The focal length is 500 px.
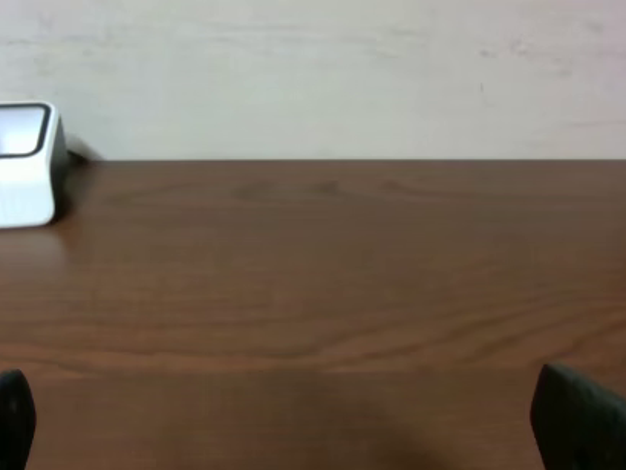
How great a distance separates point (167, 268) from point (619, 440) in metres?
0.367

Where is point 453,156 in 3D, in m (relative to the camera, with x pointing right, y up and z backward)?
(0.173, 0.097, -0.632)

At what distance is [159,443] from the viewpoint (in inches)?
10.45

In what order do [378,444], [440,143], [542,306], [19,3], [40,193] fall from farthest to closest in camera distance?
[440,143] → [19,3] → [40,193] → [542,306] → [378,444]

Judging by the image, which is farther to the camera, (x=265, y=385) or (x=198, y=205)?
(x=198, y=205)

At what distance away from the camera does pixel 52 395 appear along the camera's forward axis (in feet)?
0.941

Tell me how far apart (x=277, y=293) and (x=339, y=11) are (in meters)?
0.322

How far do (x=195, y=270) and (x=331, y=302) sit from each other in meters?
0.116

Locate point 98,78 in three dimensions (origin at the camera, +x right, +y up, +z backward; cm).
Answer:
(-23.9, 17.4, -53.4)

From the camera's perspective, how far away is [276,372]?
31.5cm

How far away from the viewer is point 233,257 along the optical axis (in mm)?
423

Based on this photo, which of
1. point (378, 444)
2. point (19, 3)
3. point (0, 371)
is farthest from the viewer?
point (19, 3)

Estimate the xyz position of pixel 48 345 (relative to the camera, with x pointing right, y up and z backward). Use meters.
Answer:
(-0.179, -0.074, -0.321)

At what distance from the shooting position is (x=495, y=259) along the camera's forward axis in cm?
44.3

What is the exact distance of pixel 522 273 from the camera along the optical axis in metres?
0.427

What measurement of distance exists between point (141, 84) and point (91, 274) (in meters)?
0.254

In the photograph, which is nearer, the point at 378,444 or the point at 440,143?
the point at 378,444

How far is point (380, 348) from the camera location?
0.340 metres

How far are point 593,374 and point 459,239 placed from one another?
16.6 centimetres

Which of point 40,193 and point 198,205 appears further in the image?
point 198,205

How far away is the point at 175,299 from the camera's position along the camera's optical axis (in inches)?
14.64

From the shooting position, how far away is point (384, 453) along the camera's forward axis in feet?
0.889

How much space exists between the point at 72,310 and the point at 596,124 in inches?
24.48
